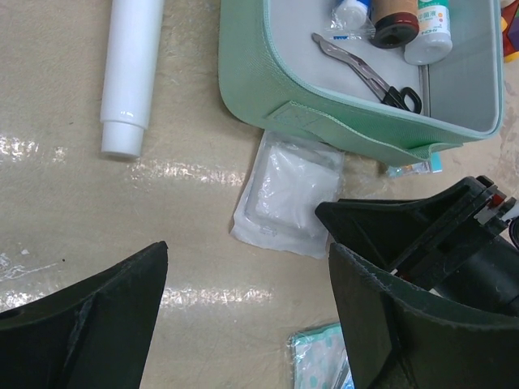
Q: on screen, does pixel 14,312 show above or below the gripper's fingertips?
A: below
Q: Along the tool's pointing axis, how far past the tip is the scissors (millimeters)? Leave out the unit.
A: 214
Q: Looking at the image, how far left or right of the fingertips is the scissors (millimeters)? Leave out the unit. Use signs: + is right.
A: 137
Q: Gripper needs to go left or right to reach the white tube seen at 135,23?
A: left
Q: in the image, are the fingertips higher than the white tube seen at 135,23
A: no
